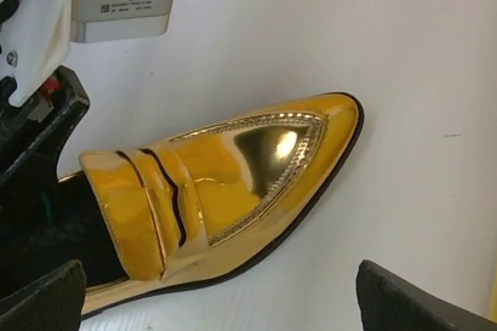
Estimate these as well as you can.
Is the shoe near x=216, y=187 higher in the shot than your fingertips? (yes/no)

yes

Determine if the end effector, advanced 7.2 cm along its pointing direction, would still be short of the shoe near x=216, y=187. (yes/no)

yes

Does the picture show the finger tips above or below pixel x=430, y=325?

above

